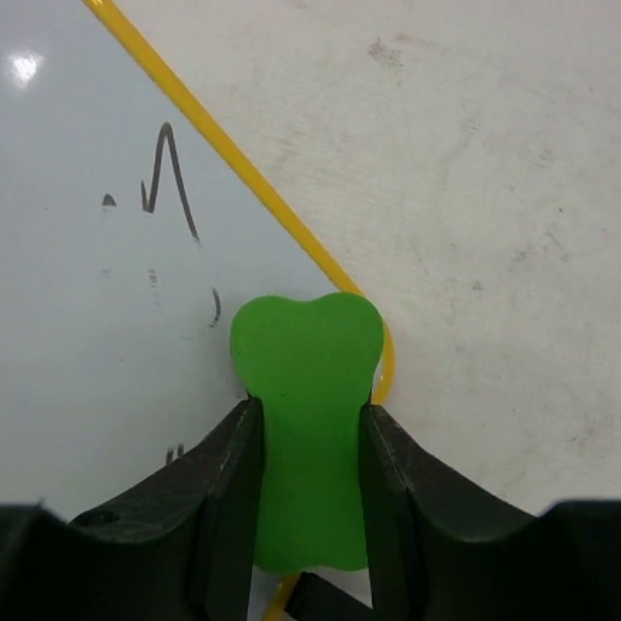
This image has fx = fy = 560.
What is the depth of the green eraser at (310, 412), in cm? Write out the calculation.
Actual size ≈ 6.8 cm
Edges: (305, 301), (317, 565)
Size in the image = √((317 − 305)² + (565 − 301)²) = 264 px
Distance from the camera = focal length × actual size / size in the image = 560 × 6.8 / 264 = 14.4 cm
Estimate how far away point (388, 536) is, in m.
0.078
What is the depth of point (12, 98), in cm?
24.6
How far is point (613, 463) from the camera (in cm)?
21.6
